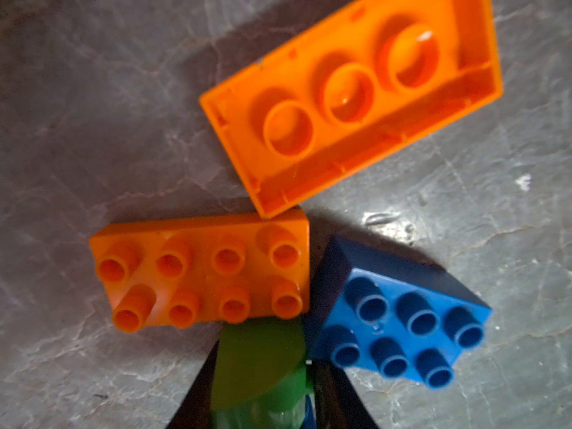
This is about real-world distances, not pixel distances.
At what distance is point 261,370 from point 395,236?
60mm

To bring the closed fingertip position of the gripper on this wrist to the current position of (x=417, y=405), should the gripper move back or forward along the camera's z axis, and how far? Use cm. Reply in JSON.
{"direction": "forward", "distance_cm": 2.5}

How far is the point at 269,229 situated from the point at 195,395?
0.154ft

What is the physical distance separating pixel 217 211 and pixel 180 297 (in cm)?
2.6

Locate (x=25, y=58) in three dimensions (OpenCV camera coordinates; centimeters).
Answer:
(-6.7, -3.8, 5.7)

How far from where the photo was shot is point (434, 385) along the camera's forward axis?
81 mm

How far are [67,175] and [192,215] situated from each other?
0.124 ft

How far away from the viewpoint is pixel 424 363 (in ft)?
0.260

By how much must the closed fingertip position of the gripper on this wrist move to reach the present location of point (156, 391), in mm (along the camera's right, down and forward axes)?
(-48, 21, 6)

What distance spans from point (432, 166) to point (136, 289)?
0.324 feet

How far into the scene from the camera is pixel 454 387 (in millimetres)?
117

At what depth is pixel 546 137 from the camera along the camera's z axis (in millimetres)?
81

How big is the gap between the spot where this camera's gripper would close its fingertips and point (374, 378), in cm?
5.2

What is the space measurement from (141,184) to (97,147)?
15 mm

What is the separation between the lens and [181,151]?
6.9cm

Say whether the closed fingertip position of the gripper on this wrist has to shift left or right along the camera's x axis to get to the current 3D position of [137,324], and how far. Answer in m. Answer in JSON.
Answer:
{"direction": "left", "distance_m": 0.038}

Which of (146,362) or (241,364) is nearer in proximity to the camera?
(241,364)

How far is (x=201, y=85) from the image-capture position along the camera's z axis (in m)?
0.064

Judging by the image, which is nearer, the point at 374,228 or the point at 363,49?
the point at 363,49

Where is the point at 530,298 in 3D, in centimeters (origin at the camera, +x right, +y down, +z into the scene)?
(9.7, 3.1, 10.3)

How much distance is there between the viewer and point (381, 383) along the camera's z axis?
11.2 centimetres

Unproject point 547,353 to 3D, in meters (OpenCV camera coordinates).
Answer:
(0.115, 0.057, 0.115)

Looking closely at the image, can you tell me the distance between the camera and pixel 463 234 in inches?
3.53

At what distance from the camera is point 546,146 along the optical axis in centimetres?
8.2

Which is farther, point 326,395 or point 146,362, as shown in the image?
point 146,362
